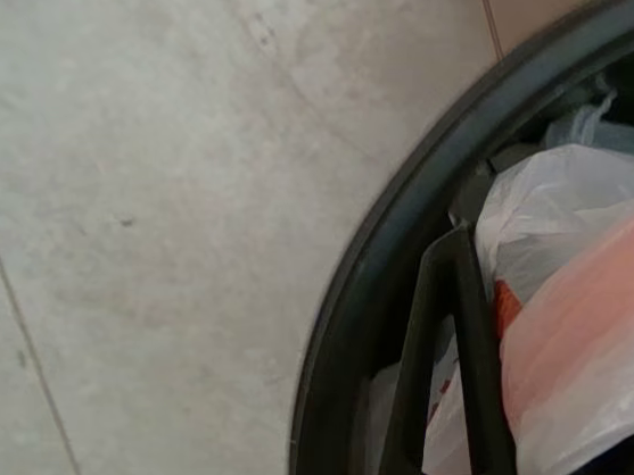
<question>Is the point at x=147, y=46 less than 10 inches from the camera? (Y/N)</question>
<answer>N.</answer>
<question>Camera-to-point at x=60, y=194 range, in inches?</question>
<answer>17.3 inches.</answer>
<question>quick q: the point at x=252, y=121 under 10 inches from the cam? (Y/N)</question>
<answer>N.</answer>
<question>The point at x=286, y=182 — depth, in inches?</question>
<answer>16.9 inches.</answer>
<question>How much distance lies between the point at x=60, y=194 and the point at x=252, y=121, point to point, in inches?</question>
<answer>4.5 inches.</answer>
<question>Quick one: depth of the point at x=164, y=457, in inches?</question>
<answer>17.5 inches.</answer>
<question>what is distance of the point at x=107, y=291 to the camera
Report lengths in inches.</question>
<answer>17.4 inches.</answer>
